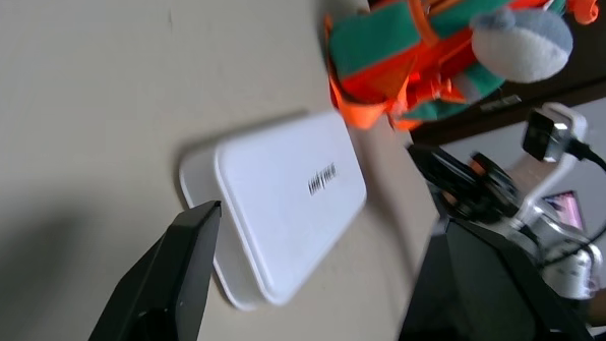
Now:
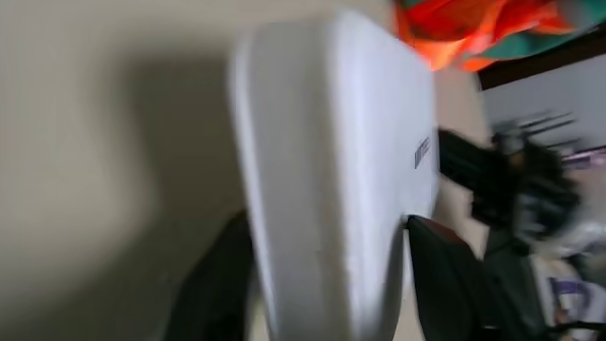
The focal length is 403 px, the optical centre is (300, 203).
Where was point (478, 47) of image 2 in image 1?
[399, 110]
